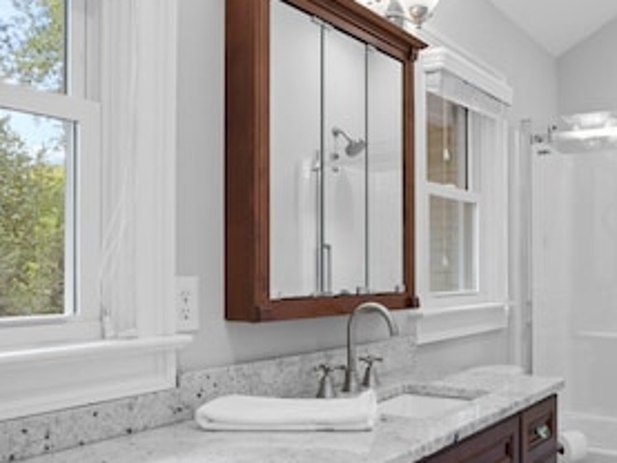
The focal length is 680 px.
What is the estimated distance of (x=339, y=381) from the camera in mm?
1958

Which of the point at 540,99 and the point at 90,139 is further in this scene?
the point at 540,99

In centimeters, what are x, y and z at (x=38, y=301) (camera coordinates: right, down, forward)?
(-52, 14, 145)

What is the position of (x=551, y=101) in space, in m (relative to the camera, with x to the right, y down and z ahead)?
(1.34, -0.72, 3.61)

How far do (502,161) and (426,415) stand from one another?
1.64m

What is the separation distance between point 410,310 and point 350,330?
495mm

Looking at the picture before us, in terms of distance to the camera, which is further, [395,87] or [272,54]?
[395,87]

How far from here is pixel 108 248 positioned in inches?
59.9

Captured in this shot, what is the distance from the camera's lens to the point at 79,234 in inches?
59.4

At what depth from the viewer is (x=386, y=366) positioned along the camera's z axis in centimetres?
221

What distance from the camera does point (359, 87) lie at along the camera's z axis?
2.08m

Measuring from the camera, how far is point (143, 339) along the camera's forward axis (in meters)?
1.50

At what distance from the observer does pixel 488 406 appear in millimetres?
1670

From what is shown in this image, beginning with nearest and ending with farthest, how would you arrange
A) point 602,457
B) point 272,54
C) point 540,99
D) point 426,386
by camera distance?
point 272,54 → point 426,386 → point 602,457 → point 540,99

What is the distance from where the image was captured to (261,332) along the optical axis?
181 cm

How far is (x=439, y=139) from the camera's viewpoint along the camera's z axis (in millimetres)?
2734

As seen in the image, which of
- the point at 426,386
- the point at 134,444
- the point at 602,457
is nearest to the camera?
the point at 134,444

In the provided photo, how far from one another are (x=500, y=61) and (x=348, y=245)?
1535mm

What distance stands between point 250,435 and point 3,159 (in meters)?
0.72

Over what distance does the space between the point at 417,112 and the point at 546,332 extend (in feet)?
4.64

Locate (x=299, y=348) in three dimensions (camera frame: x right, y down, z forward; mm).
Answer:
(-16, 328, 1911)

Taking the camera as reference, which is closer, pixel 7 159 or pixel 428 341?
pixel 7 159

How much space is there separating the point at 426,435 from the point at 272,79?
0.95 metres
